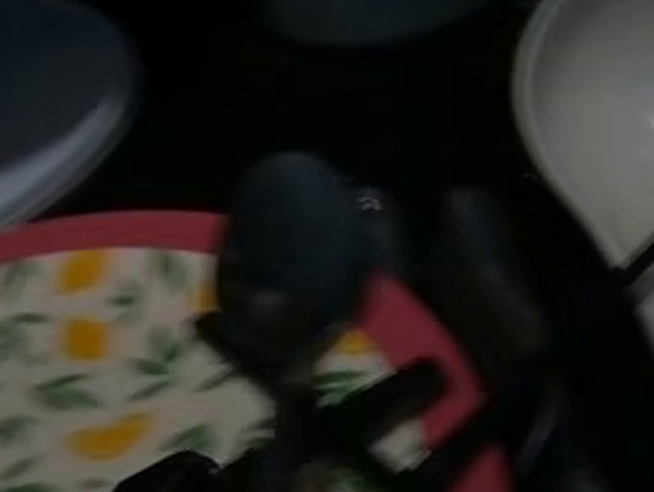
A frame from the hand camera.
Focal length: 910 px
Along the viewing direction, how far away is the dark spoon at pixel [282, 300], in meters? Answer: I'd estimate 0.217 m.
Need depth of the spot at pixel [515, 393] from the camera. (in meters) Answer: Estimated at 0.189 m.
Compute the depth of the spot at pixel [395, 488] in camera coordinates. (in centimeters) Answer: It's 17.3 cm away.
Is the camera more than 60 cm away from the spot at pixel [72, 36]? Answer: no
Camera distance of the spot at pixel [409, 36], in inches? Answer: Estimated at 14.0 in.
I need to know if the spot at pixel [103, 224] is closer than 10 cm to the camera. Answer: no
